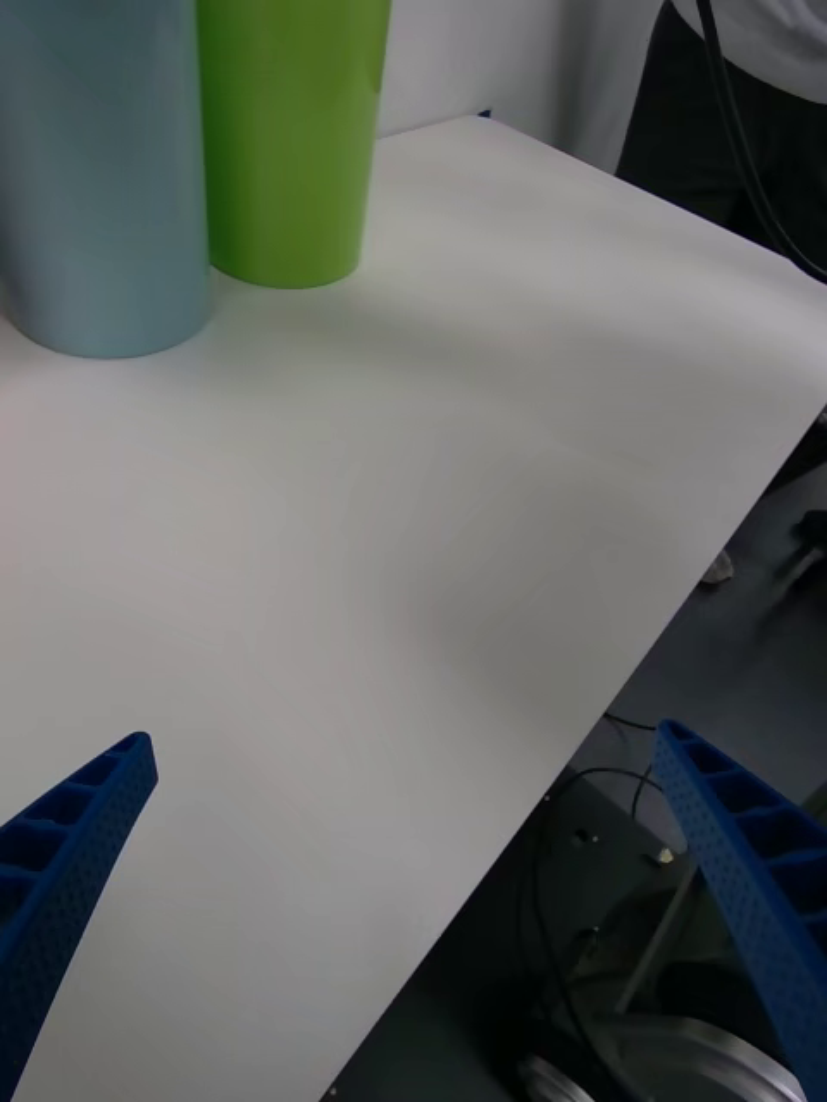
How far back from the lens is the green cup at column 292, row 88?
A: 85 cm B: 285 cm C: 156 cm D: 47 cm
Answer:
D
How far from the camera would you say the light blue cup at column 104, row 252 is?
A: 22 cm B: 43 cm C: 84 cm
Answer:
B
